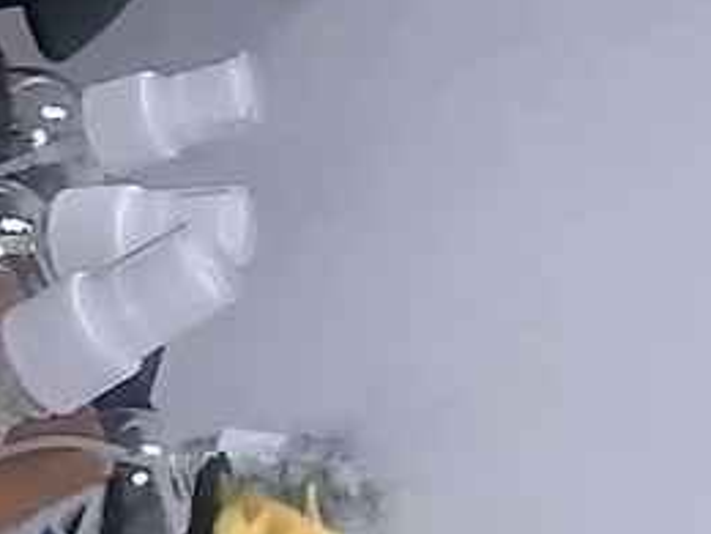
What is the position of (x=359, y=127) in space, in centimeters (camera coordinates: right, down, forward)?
(0.4, -15.4, 139.1)

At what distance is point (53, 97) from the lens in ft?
0.981

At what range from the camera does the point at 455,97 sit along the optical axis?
132.2 centimetres

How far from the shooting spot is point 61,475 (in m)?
0.380

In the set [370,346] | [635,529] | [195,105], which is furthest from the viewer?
[370,346]

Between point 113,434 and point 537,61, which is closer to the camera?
point 113,434

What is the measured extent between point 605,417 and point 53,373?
897 millimetres

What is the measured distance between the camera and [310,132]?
56.16 inches

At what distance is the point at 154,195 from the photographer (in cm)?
26.3

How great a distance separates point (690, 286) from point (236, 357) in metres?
0.476

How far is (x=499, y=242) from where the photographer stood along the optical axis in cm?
122.1

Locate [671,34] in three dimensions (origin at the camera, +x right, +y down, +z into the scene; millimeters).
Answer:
(287, -211, 1177)

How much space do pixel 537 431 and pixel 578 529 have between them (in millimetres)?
101

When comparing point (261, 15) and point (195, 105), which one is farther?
point (261, 15)

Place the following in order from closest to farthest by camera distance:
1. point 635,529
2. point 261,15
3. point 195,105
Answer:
point 195,105 < point 635,529 < point 261,15

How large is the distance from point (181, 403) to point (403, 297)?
258mm

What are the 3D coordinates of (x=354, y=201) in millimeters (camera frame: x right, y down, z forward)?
(-2, -71, 1354)

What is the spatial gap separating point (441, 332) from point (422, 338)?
2.0cm

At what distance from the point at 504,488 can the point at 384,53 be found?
54.3 centimetres

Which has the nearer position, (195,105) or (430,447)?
(195,105)

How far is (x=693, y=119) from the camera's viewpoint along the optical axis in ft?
3.731

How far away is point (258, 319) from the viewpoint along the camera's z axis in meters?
1.329

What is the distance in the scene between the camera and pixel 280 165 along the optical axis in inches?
56.60
